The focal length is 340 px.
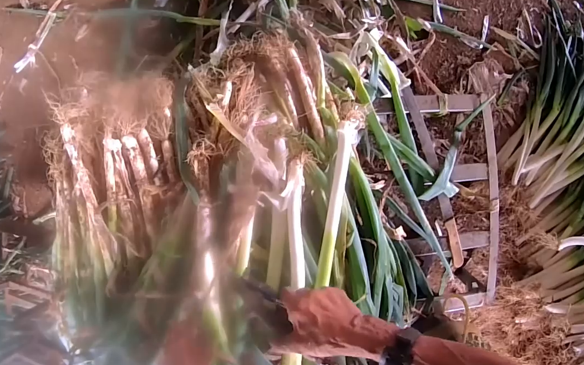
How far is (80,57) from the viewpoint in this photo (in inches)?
39.69

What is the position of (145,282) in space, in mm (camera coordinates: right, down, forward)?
(-259, 181, 555)

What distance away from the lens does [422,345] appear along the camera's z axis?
33.0cm

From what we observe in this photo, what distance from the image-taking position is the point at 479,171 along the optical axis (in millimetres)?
783

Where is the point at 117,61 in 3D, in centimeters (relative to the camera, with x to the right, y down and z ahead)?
(-56.6, -41.8, 99.1)

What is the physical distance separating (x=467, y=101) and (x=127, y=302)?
2.912 ft

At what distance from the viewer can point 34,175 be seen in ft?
3.409

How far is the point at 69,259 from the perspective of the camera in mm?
677

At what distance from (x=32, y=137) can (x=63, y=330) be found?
78.5 centimetres

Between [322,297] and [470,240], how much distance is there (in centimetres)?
56.2

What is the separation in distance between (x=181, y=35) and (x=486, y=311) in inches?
51.94

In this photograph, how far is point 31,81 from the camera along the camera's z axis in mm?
1014

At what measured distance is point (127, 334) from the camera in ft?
1.721

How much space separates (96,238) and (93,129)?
8.49 inches

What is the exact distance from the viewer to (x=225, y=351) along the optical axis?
49.2 cm

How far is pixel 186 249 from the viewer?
0.579 metres

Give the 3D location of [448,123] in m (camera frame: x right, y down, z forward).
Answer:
(0.519, -0.193, 1.029)
